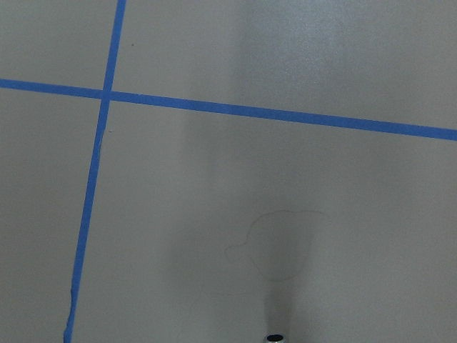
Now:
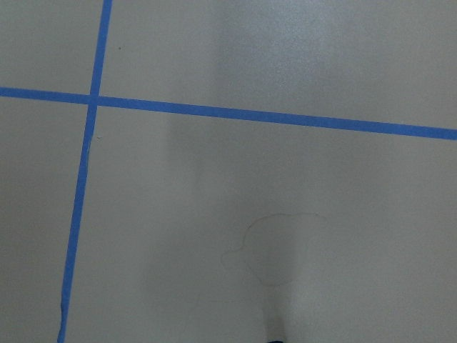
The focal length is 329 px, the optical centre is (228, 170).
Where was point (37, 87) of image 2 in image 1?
[53, 81]
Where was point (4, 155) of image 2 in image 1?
[21, 146]
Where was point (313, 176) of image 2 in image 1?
[319, 174]
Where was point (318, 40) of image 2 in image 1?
[328, 38]
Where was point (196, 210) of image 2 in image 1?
[202, 204]
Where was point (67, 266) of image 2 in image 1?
[78, 254]
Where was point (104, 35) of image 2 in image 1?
[118, 31]
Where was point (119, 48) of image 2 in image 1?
[132, 44]
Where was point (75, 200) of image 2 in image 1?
[86, 191]
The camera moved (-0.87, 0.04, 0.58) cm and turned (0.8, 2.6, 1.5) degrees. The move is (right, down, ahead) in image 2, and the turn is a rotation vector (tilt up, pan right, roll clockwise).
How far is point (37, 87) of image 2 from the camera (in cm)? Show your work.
In image 1: (53, 81)
Lens distortion: small
With the camera's turn undone = (53, 81) rotated by (-0.8, -2.6, -1.5) degrees = (32, 89)
Parallax in x = 32 - 37 = -5 px, too small to triangulate
Depth by eye ≈ 35.2 cm
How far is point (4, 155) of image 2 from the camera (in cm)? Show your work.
In image 1: (21, 146)
Lens distortion: small
With the camera's turn undone = (21, 146) rotated by (-0.8, -2.6, -1.5) degrees = (-1, 156)
Parallax in x = -1 - 4 = -5 px, too small to triangulate
Depth by eye ≈ 35.2 cm
